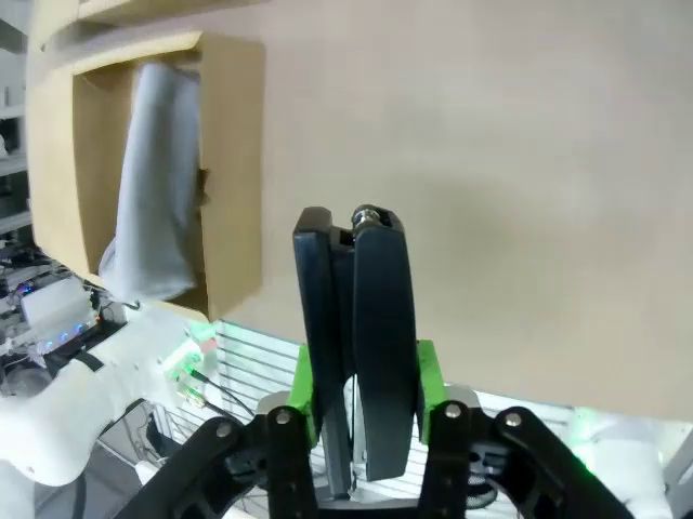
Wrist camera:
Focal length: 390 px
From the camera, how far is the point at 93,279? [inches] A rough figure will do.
15 in

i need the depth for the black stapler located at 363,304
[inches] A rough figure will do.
5 in

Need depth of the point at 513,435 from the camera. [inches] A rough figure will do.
4 in

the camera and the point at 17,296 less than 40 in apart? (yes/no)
No

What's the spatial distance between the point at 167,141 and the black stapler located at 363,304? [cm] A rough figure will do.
27 cm

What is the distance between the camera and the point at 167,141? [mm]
296 mm

